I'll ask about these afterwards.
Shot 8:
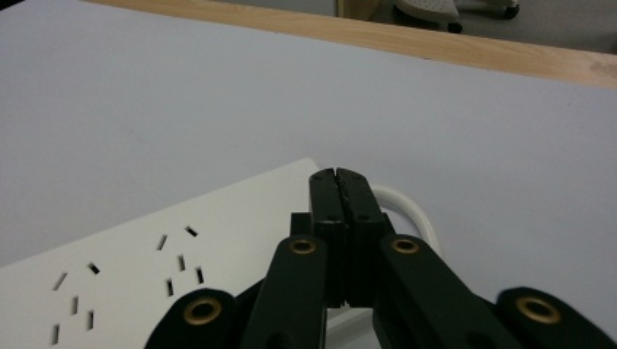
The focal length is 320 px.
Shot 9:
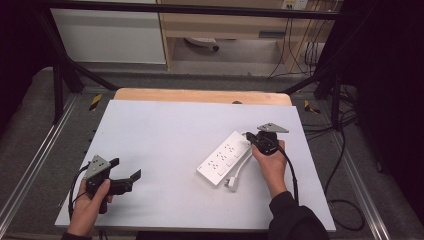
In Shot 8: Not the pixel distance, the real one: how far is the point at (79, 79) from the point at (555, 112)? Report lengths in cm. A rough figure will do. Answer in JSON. {"estimate_cm": 40}
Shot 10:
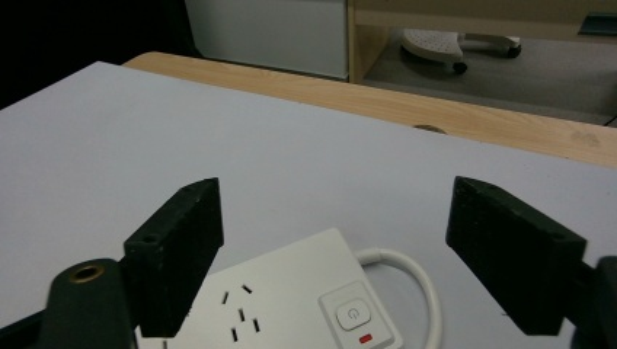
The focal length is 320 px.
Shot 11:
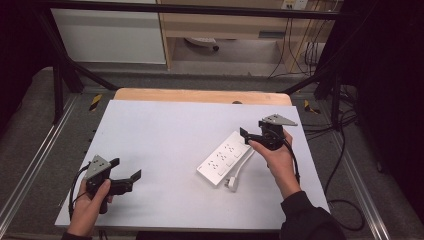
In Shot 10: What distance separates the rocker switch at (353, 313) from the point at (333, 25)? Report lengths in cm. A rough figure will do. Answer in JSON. {"estimate_cm": 140}
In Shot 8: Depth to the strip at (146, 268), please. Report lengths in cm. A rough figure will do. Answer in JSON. {"estimate_cm": 13}
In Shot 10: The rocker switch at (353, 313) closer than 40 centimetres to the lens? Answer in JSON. {"estimate": true}
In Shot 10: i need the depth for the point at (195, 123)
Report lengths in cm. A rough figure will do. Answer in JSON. {"estimate_cm": 37}
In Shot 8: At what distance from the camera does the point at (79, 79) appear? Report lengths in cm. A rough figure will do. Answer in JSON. {"estimate_cm": 29}
